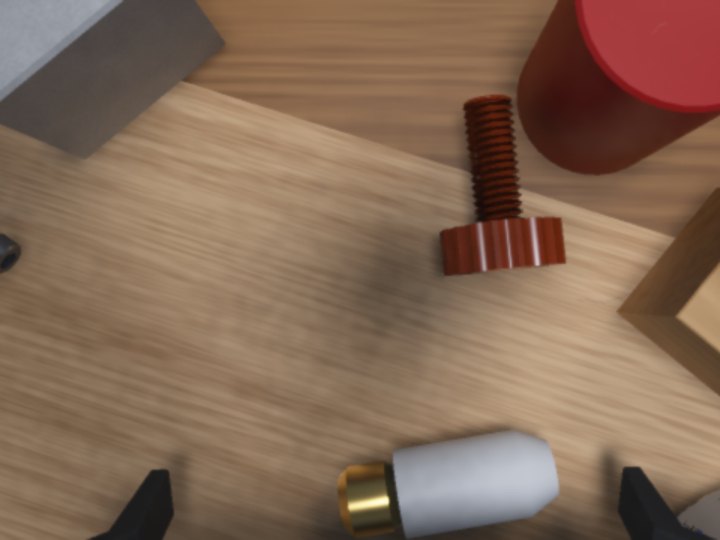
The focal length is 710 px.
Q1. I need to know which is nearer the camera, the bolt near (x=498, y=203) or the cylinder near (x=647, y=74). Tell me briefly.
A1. The cylinder is closest.

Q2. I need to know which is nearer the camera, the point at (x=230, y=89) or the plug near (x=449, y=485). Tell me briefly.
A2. The plug near (x=449, y=485) is closest.

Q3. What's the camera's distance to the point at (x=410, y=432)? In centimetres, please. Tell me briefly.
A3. Roughly 18.1 centimetres from the viewpoint.

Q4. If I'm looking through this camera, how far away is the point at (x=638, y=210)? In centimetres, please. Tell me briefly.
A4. Depth: 18.0 centimetres.

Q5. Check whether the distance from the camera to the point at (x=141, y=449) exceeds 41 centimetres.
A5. No

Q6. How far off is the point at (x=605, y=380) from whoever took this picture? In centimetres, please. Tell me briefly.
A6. Roughly 17.8 centimetres from the viewpoint.

